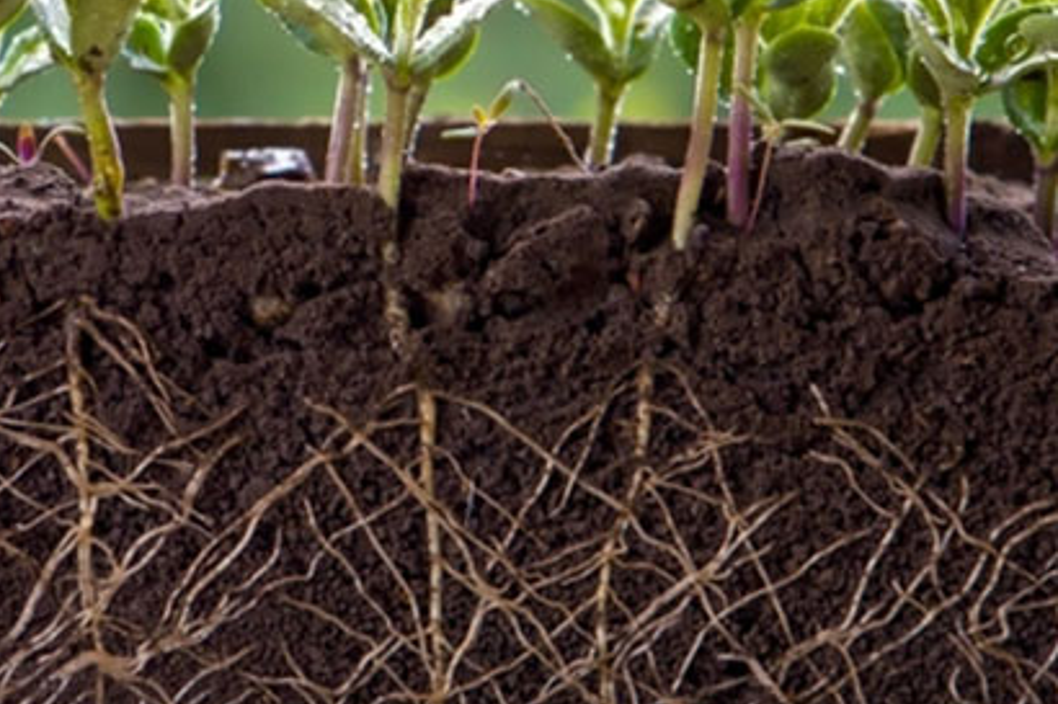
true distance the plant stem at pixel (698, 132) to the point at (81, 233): 9.7cm
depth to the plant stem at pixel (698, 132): 49.6cm
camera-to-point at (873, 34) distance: 54.8cm
